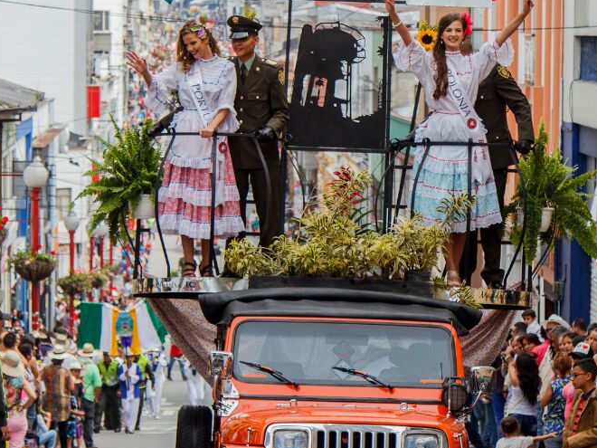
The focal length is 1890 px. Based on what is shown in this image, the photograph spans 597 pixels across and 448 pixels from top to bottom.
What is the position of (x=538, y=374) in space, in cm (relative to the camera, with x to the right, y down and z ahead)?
(252, 158, 1986)

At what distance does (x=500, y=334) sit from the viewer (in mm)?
14073

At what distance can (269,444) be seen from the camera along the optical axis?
12.0 meters

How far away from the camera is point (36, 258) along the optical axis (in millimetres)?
42934

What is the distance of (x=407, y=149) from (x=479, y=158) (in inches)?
24.7

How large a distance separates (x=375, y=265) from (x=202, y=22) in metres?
2.93

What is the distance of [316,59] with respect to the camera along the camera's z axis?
15441 millimetres

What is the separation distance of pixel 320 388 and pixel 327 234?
1.66 metres

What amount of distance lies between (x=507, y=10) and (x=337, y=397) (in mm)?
32695

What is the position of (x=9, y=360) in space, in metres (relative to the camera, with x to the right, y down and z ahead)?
(-3.17, 1.50, 20.64)

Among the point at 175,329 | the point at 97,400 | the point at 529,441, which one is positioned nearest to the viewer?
the point at 175,329

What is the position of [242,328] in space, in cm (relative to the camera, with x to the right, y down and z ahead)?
(-38, 71, 1283)

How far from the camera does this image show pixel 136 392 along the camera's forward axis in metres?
41.9

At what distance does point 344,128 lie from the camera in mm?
15459

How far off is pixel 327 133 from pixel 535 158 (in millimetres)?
1716

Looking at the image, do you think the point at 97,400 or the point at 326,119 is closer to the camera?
the point at 326,119

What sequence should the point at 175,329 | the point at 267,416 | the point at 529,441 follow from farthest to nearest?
the point at 529,441 → the point at 175,329 → the point at 267,416

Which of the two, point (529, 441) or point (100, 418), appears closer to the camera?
point (529, 441)

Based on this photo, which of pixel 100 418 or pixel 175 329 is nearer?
pixel 175 329

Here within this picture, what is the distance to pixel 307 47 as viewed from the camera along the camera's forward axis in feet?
50.3

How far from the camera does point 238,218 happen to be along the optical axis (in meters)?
15.5

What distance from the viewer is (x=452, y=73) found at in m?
15.0

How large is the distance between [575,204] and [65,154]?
203 feet
